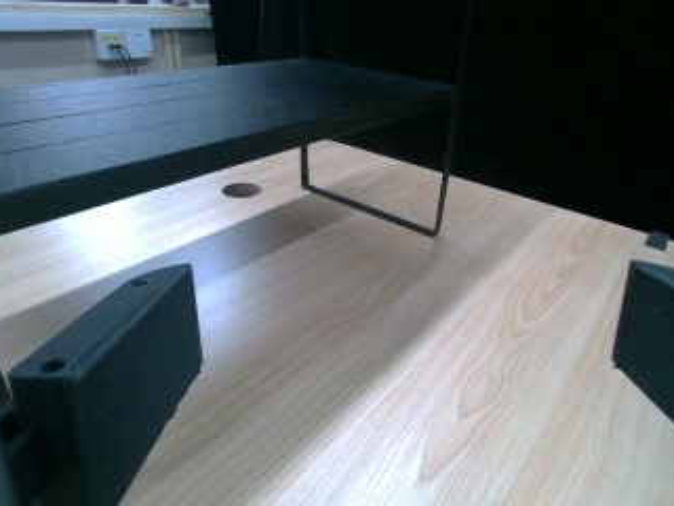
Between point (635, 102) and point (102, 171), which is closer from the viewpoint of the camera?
point (102, 171)

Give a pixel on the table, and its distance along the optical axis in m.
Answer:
[502,346], 0.411 m

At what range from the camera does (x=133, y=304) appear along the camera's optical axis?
0.08m

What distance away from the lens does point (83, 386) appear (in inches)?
2.49

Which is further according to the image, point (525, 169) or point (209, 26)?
point (209, 26)

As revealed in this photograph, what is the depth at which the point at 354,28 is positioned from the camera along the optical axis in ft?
4.19

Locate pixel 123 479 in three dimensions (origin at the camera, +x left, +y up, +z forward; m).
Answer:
(0.034, -0.036, 0.074)

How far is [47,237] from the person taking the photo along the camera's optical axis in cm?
57.5

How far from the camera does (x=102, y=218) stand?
62.8cm

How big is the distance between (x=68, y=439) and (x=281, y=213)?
60.0 centimetres

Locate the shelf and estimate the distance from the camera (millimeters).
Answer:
(154,114), 346 millimeters

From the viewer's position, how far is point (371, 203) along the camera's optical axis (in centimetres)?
70.6

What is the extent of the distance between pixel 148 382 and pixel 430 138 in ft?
3.69

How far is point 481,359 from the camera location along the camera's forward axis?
0.40 metres

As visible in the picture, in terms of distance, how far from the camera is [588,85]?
90.0cm

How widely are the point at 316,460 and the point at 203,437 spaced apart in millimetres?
81

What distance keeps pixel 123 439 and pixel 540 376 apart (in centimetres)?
37.6

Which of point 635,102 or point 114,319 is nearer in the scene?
point 114,319

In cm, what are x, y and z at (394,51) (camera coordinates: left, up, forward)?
(-15.5, 53.5, 121.0)
